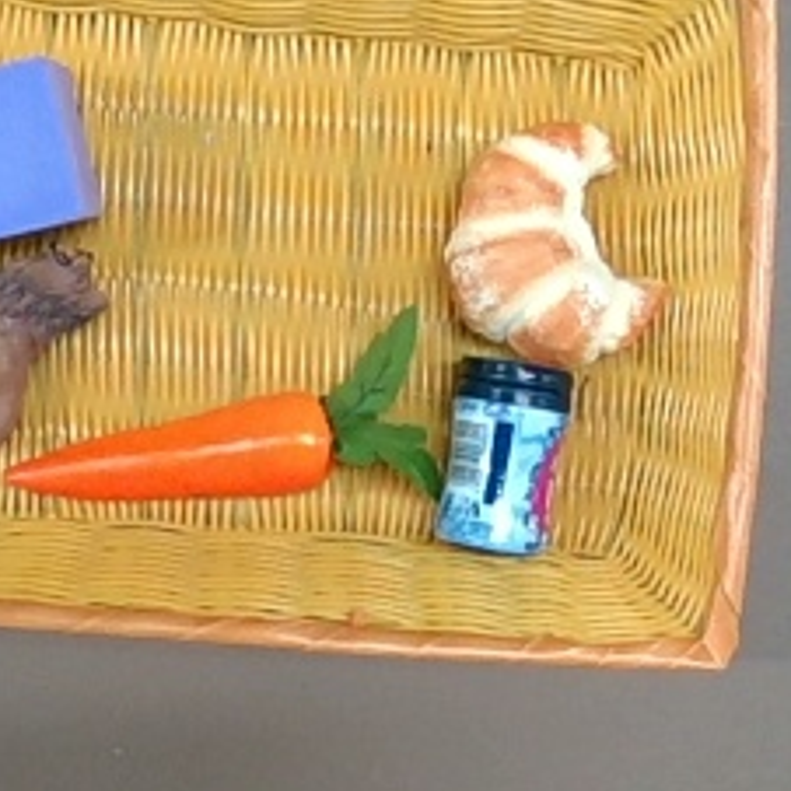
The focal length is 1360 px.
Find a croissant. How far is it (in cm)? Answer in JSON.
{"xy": [540, 292], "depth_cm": 54.9}
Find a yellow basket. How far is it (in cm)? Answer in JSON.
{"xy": [299, 64], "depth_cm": 57.7}
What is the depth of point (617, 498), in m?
0.601
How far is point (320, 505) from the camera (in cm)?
59.7
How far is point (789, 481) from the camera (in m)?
0.602
